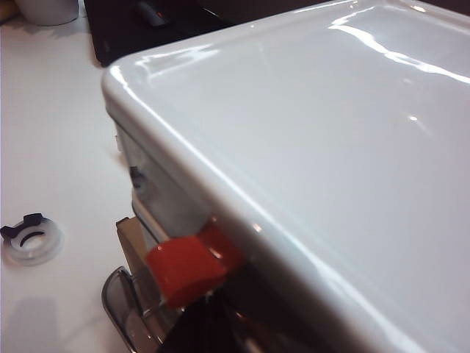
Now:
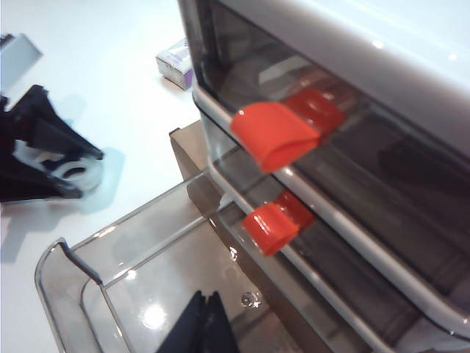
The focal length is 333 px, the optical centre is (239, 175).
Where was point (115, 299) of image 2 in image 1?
out of view
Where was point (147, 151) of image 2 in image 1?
[97, 231]
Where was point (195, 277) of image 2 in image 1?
out of view
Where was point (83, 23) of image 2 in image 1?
[46, 97]
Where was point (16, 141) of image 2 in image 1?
out of view
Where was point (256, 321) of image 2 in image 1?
out of view
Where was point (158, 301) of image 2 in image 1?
out of view
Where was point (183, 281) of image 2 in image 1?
out of view
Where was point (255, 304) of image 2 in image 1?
out of view
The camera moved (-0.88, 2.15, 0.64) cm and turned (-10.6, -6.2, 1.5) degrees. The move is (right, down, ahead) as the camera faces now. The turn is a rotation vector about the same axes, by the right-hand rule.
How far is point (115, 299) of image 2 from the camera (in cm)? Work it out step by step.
Match in image 1: out of view, so can't triangulate
Depth by eye ≈ 27.5 cm
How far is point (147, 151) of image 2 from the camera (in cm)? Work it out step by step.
Match in image 1: (97, 231)
Lens distortion: small
With the camera's turn undone = (97, 231) rotated by (10.6, 6.2, -1.5) degrees = (140, 171)
Disparity in y = 171 − 151 = 20 px
Pixels from centre = 171 − 175 = -4 px
Depth = (focal length × move down − pixels from centre × move ahead) ÷ disparity = (333 × 2.15 − (-4) × 0.64) ÷ 20 = (715.95 − (-2.56)) ÷ 20 = 718.51 ÷ 20 = 35.9 cm
